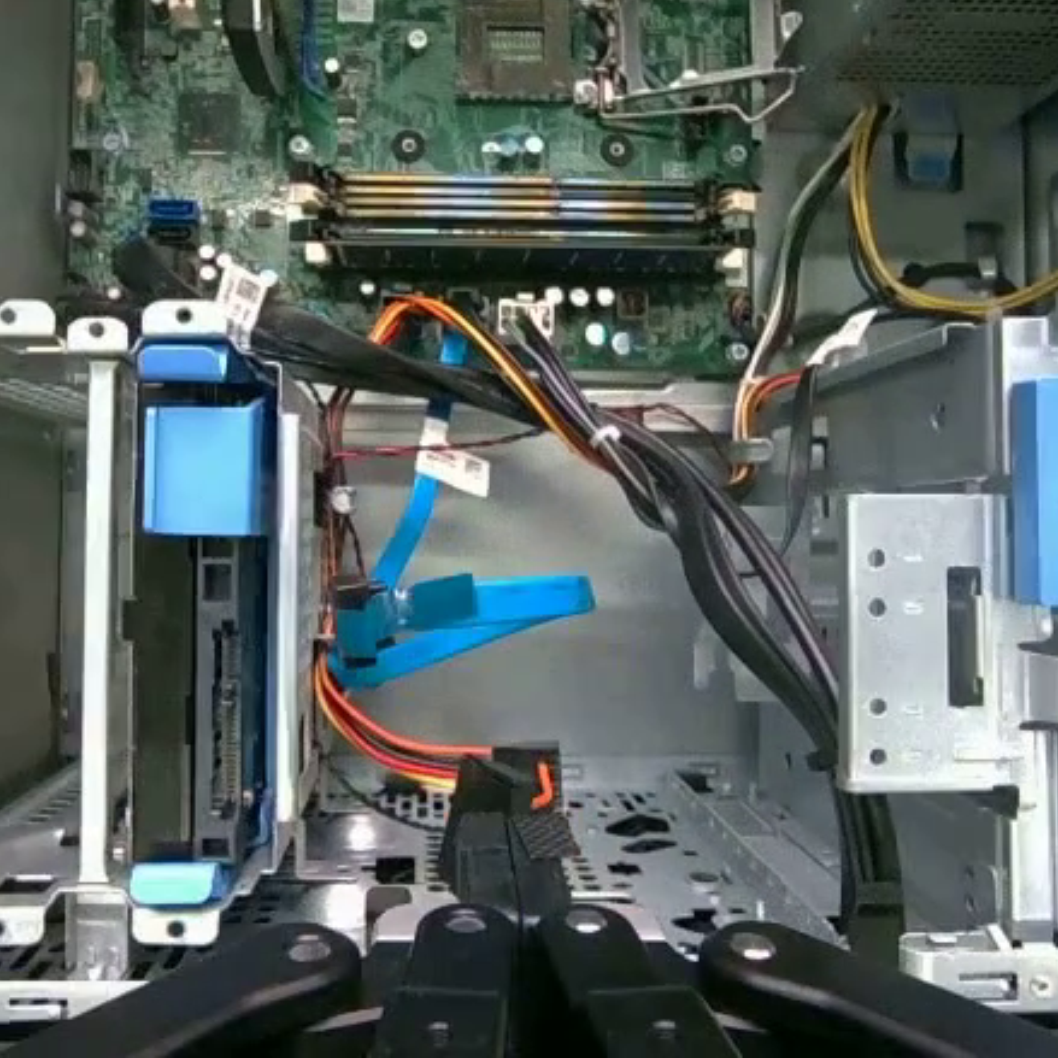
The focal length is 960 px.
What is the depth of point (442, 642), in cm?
23.8
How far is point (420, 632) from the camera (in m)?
0.24
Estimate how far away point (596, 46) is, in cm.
34.3
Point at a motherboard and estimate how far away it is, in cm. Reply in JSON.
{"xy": [338, 95], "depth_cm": 34.2}
